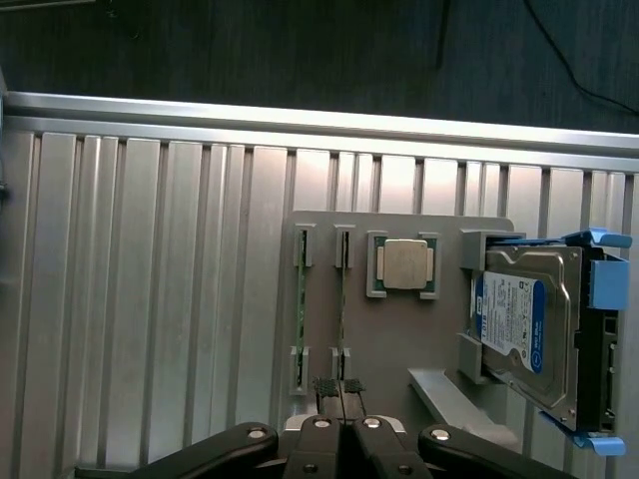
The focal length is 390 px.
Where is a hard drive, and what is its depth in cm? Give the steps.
Location: (549, 344)
Edges: (541, 407), (546, 245)
Apparent size = sqrt((546 - 541)^2 + (407 - 245)^2) = 162 px
Real size: about 10.0 cm
Distance = focal length * real size / apparent size = 390 * 10.0 / 162 = 24.1 cm
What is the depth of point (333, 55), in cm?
122.1
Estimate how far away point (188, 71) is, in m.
1.21
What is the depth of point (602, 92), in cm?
124.4
